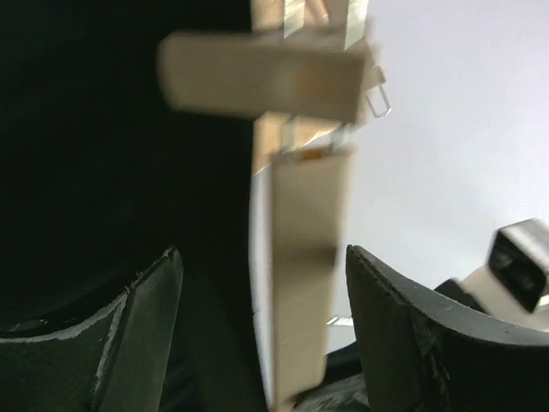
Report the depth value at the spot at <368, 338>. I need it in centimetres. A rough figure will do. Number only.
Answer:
12
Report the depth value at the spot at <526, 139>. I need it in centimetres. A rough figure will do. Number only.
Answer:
73
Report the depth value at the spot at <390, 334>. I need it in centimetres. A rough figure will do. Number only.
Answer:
10
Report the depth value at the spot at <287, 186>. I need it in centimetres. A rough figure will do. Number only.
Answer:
12
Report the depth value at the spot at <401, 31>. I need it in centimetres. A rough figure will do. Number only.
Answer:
64
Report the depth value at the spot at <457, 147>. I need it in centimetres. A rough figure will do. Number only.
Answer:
72
